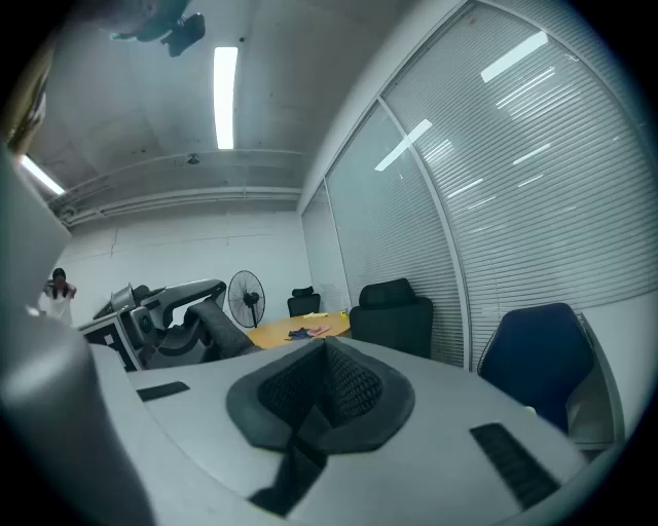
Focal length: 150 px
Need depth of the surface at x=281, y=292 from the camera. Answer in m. 2.44 metres.
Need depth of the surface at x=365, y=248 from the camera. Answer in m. 1.32 metres.
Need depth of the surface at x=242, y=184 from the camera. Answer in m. 2.31 metres.
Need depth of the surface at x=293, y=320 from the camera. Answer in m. 1.59 metres.
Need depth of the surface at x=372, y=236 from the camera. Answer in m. 1.22 metres.
